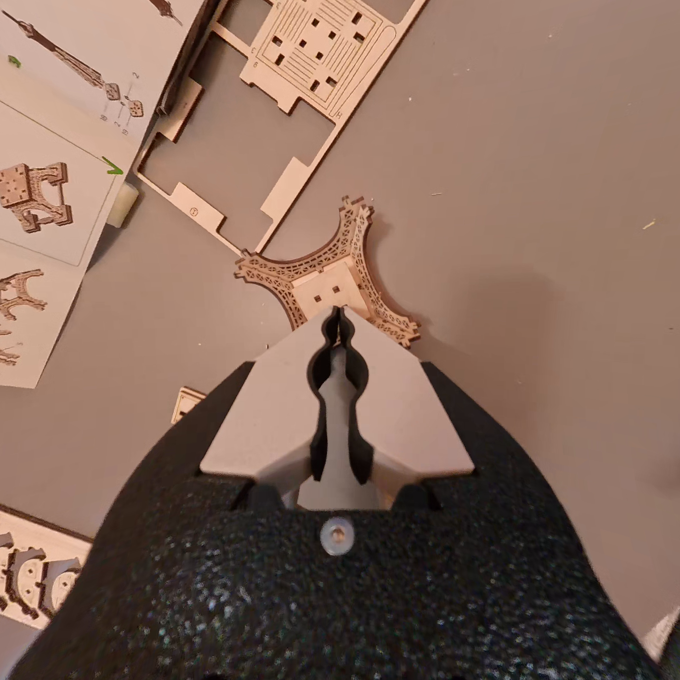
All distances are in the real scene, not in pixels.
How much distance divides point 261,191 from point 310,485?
0.587ft

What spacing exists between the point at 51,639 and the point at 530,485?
0.087 metres

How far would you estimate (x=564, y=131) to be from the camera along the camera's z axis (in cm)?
13.9

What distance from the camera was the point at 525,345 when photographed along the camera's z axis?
0.153 meters

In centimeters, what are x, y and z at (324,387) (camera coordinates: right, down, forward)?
(-0.9, 2.8, 17.1)

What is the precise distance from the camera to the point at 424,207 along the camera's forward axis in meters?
0.151

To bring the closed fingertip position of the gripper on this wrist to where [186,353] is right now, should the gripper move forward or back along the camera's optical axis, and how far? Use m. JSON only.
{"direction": "forward", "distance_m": 0.027}

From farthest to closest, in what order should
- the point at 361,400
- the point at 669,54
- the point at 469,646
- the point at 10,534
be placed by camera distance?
1. the point at 10,534
2. the point at 669,54
3. the point at 361,400
4. the point at 469,646

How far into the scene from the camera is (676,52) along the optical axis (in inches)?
5.07

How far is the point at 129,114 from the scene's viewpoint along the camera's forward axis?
149 millimetres

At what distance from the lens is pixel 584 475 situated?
0.517ft

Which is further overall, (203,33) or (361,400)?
(203,33)

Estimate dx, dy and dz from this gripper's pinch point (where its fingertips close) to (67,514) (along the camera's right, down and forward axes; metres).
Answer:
(-0.198, 0.141, 0.054)

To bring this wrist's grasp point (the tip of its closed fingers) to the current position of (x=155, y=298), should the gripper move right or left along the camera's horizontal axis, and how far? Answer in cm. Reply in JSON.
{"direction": "left", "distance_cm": 11.5}

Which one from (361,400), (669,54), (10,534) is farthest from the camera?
(10,534)

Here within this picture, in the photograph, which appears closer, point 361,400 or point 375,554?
point 375,554

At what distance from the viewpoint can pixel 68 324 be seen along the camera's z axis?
187mm

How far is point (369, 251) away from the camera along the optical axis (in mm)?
157

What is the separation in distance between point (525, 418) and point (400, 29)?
0.210 metres

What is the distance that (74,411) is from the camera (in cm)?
19.5

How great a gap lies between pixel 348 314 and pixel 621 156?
0.500 feet

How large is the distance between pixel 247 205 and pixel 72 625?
0.558ft

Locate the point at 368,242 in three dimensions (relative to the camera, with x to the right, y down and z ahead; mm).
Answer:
(16, -54, 157)

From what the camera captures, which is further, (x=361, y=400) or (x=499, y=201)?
(x=499, y=201)

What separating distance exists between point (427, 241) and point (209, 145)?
0.134 meters

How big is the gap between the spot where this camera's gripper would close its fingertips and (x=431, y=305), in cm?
5.1

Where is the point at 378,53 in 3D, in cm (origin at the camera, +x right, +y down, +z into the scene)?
(1.9, -14.3, 14.3)
